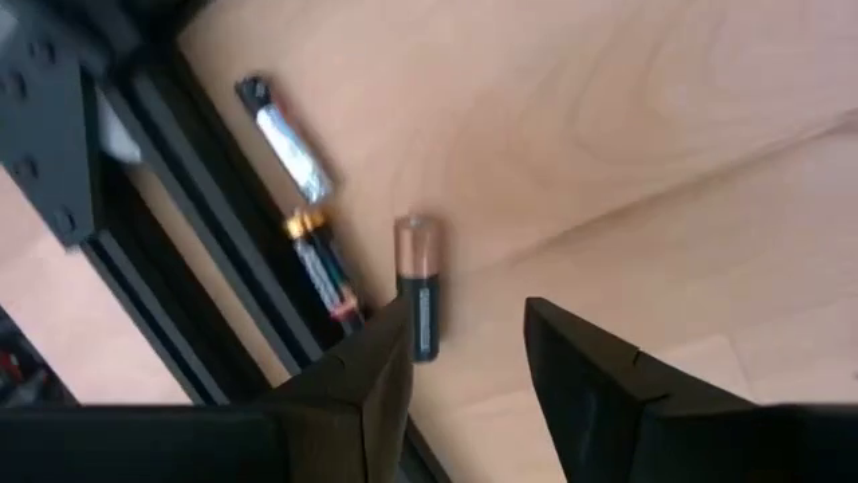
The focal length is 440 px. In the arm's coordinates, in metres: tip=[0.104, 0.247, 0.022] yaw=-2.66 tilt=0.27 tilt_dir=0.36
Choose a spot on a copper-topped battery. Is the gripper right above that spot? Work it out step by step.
Copper-topped battery: pixel (416, 228)
Spot straight below the gripper: (491, 274)
Error right in the image ≈ -0.022 m
Error up in the image ≈ 0.017 m
Image right, in the arm's axes = (cos(yaw), sin(yaw)) = (cos(-2.66), sin(-2.66)) = (-0.886, -0.463)
Image up, in the arm's axes = (-sin(yaw), cos(yaw)) = (0.463, -0.886)
Move = error right × image right + error up × image up = -0.022 × (-0.886, -0.463) + 0.017 × (0.463, -0.886) = (0.027, -0.005) m
Target = tip + move = (0.104, 0.247) + (0.027, -0.005) = (0.131, 0.242) m
Length of the move = √(0.027² + (-0.005)²) = 0.027 m
Lined up (within 0.02 m)? 0.027 ≥ 0.02, so no
